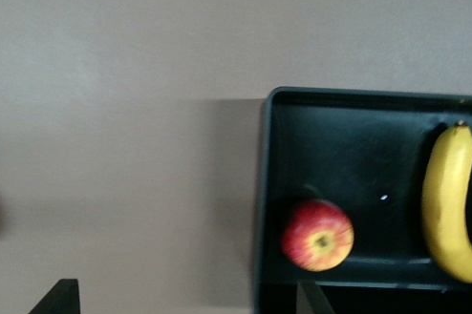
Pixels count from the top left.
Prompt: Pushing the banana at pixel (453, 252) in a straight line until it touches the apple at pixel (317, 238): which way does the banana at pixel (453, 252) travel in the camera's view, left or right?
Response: left

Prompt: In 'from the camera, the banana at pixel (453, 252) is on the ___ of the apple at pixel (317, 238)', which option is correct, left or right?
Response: right

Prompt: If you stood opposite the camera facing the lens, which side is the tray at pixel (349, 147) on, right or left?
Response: left

